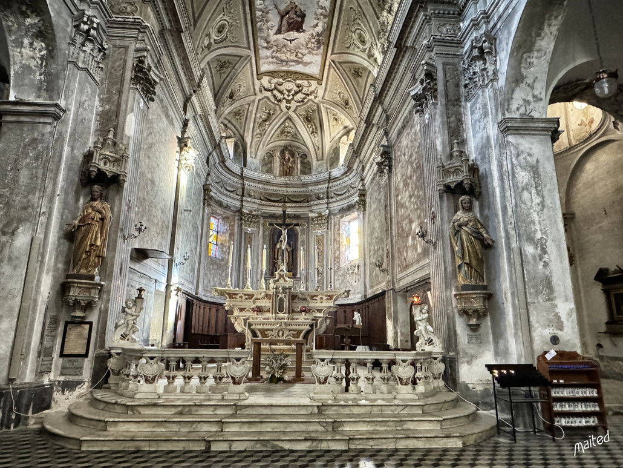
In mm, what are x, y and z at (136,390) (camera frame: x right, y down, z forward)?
(-2848, 2548, 6863)

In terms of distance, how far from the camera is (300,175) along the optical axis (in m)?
23.6

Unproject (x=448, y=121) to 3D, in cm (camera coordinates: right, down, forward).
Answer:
(311, -256, 959)

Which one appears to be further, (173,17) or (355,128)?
(355,128)

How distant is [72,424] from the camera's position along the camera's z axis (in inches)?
247

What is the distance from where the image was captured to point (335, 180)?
72.7 feet

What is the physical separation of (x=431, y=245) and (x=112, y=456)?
24.1 feet

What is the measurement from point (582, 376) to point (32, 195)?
959cm

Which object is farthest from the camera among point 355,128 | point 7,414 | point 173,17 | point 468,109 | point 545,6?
point 355,128

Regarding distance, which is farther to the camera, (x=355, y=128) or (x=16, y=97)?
(x=355, y=128)

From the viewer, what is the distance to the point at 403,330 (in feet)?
44.8

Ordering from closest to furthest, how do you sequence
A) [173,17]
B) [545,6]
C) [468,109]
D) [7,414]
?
[7,414] < [545,6] < [468,109] < [173,17]

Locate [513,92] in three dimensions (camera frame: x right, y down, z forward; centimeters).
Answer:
(404, -284, 846)

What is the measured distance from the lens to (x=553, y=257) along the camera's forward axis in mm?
7641

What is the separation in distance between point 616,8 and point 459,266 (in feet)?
20.0

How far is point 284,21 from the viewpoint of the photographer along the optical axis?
16.7 metres

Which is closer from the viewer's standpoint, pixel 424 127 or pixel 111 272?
pixel 111 272

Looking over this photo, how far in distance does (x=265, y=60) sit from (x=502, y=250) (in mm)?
14598

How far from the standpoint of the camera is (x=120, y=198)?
8.78 m

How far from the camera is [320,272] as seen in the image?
21.8m

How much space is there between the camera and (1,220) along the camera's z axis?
7344mm

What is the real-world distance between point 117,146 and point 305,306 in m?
7.31

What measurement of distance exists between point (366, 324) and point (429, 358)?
9.70 metres
